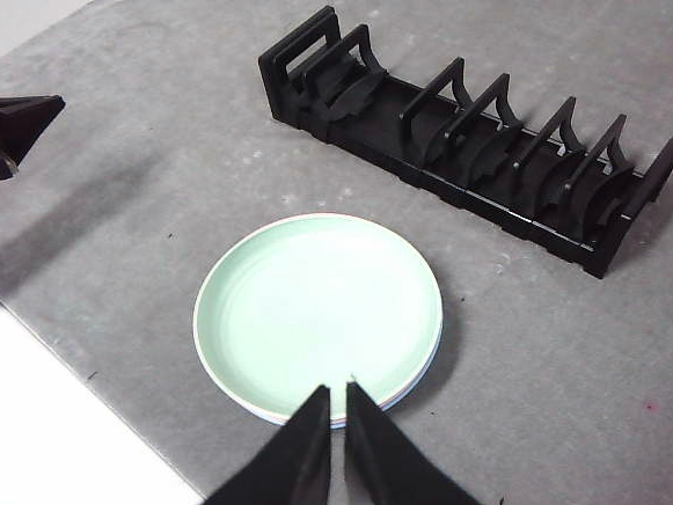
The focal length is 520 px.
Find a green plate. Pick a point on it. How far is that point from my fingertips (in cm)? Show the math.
Where the fingertips would meet: pixel (340, 401), depth ≈ 12.3 cm
Green plate: pixel (328, 300), depth ≈ 46.1 cm
Forward = object depth - fingertip depth = 46.1 - 12.3 = 33.8 cm
Right of the fingertips ≈ -0.8 cm
Down from the fingertips ≈ -0.8 cm
Total distance = √(forward² + right² + down²) = √(33.8² + (-0.8)² + (-0.8)²) = 33.8 cm
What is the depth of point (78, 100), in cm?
69.4
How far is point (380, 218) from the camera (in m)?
0.52
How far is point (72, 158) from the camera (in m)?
0.63
